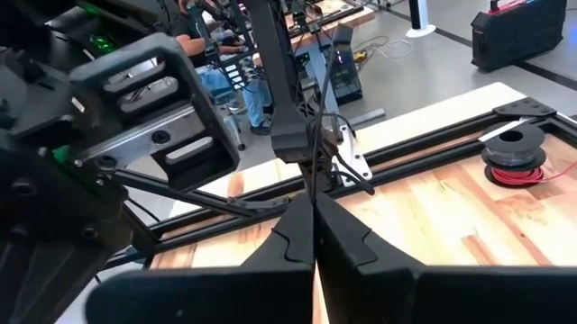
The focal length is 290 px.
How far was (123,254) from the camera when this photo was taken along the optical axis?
0.584m

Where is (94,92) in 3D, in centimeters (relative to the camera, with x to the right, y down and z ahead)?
(-6.9, -2.4, 10.3)

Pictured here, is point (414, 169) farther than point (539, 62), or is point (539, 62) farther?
point (539, 62)

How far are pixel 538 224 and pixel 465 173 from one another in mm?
121

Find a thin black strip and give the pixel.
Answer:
[315,162]

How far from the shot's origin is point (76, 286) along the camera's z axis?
96 mm

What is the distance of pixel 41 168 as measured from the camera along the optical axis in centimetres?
9.5

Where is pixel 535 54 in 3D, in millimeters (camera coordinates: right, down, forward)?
(1712, -726, 1990)

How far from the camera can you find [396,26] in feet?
11.600

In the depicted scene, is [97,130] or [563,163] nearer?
[97,130]

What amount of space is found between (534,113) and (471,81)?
1.923m

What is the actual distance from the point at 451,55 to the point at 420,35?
0.712 m

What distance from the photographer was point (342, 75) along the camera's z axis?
2420mm

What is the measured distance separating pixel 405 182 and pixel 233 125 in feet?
7.739

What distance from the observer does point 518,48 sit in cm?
195.6

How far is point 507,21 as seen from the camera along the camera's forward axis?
184.9 cm

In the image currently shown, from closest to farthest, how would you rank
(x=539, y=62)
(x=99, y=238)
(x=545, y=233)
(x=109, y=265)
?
(x=99, y=238) < (x=545, y=233) < (x=109, y=265) < (x=539, y=62)

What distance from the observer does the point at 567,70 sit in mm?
1774
